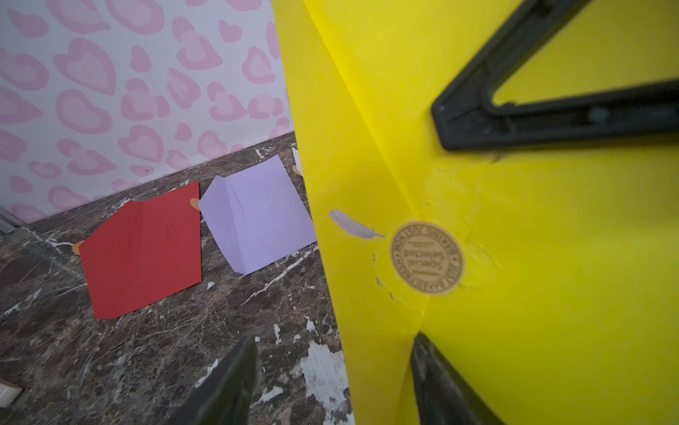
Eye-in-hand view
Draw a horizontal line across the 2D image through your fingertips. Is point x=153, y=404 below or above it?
Below.
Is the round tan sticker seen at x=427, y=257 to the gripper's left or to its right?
Right.
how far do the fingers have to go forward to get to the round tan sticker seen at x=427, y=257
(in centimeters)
About 0.5 centimeters.
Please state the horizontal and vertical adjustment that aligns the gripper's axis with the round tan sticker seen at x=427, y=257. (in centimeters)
3.3 centimeters to the right / 3.7 centimeters up.
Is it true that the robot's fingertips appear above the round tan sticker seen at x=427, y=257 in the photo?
No.
